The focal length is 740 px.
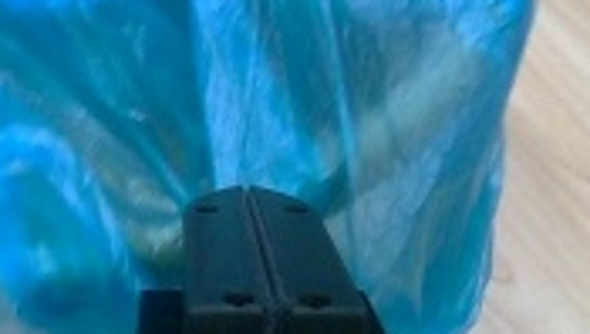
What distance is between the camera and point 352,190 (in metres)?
0.133

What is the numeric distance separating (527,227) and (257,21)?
236 mm

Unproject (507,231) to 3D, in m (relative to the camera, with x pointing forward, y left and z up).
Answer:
(0.339, -0.091, -0.029)

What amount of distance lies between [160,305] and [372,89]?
0.071 meters

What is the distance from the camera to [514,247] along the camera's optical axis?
0.336 m

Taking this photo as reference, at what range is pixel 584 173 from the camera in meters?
0.359

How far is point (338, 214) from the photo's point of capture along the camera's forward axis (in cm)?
13.1

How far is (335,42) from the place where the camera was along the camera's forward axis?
0.140 m

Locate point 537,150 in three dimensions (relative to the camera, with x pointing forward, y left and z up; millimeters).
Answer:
(359, -109, 7)

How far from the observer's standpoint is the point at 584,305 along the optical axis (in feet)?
1.083

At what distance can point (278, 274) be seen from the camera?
84 mm

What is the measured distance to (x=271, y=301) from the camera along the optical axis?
80 millimetres

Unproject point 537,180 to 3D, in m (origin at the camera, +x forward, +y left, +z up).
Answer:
(0.353, -0.107, -0.007)

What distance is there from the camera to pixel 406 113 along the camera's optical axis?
13.7cm
